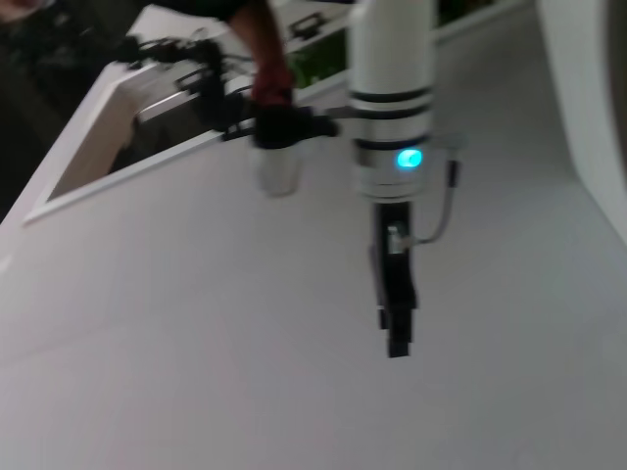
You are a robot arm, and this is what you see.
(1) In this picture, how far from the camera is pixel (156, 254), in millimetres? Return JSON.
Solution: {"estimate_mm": 1045}
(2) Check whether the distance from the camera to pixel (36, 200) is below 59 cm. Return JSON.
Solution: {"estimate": false}
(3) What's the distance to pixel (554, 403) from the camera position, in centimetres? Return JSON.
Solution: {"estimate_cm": 58.3}
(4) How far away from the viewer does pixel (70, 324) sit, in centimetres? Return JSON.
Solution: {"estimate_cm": 100.3}
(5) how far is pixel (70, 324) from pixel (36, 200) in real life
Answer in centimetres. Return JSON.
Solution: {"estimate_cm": 55.8}
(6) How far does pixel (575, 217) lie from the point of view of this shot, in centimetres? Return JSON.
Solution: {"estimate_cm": 72.8}
